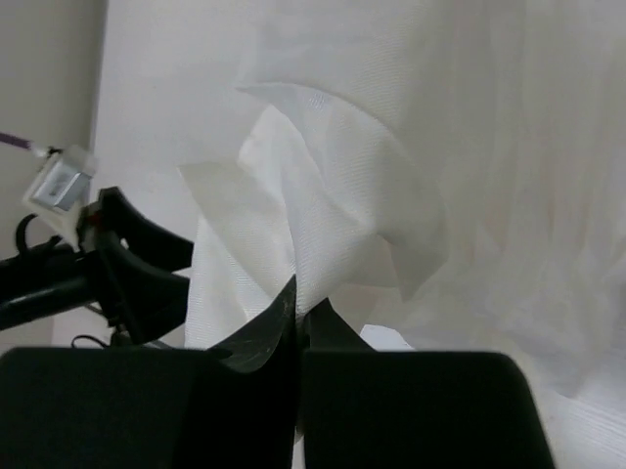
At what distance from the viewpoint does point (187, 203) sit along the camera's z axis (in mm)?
598

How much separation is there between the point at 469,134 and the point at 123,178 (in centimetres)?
57.7

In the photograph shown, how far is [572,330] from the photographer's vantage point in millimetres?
352

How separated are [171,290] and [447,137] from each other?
0.29 m

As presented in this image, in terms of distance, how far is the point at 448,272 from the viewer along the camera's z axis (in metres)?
0.39

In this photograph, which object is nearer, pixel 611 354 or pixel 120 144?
pixel 611 354

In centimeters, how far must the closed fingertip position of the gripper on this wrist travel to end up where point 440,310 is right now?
29.2

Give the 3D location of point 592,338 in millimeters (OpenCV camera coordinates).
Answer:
(247, 98, 346)

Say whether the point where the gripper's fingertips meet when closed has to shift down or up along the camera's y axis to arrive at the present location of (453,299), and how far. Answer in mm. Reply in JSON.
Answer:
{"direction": "down", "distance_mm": 51}

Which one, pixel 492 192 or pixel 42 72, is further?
pixel 42 72

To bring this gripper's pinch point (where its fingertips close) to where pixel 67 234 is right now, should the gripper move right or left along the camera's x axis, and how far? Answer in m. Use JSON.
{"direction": "left", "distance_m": 0.183}

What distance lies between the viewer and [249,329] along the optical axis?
9.0 centimetres

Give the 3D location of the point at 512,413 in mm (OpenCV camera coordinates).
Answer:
(15, 15, 31)

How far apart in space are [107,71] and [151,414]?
81.3 cm

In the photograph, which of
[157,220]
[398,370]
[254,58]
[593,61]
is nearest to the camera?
[398,370]

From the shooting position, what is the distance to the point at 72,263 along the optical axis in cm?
29.6

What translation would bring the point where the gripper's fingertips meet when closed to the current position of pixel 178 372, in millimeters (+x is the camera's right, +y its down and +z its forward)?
(-6, -7, -117)

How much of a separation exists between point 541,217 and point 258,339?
36.0 cm

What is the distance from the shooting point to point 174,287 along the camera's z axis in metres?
0.32

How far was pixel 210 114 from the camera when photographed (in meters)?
0.56

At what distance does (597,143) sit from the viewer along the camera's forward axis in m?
0.34

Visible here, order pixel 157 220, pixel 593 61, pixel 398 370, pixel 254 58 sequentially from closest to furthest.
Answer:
1. pixel 398 370
2. pixel 593 61
3. pixel 254 58
4. pixel 157 220

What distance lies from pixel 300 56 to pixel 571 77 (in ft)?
0.92

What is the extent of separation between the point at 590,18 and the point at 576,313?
0.27 m

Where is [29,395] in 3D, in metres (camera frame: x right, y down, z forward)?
(-0.024, 0.014, 0.031)

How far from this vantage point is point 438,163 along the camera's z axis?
367mm

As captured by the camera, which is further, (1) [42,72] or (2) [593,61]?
(1) [42,72]
